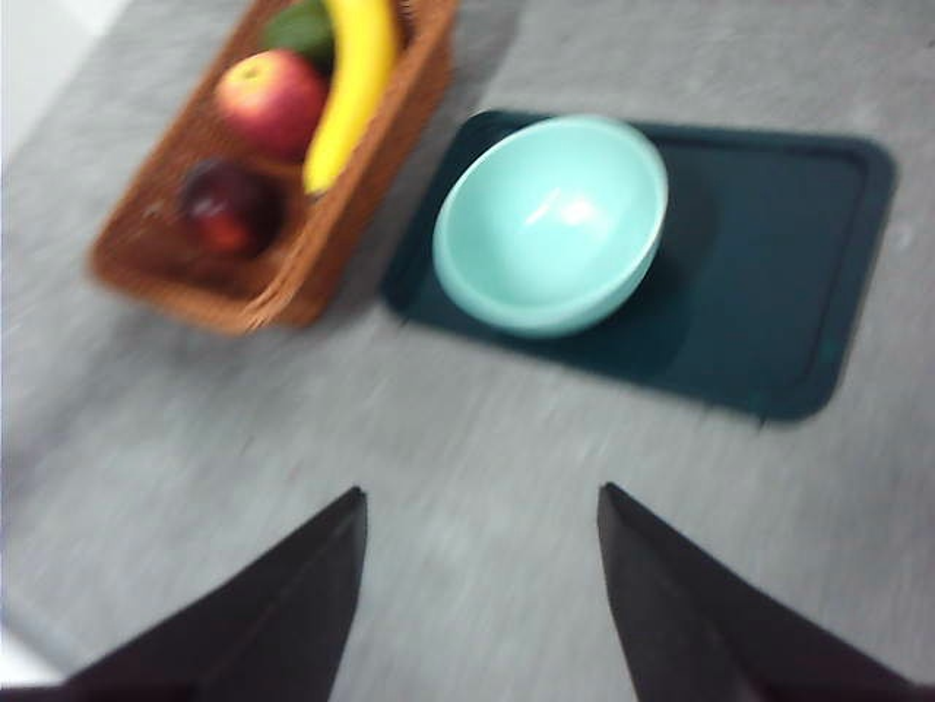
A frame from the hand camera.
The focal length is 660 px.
Scanning the photo bottom row first and moving up, which gets encountered earlier, the yellow banana or the plum?

The plum

Drag the plum horizontally toward the nearest side edge of the frame. Which of its sides is at the back, right or left?

Right

If the image were displayed upside down on a monitor, which of the plum or the red-orange fruit at (271,100) would a viewer see further up the screen?

The plum

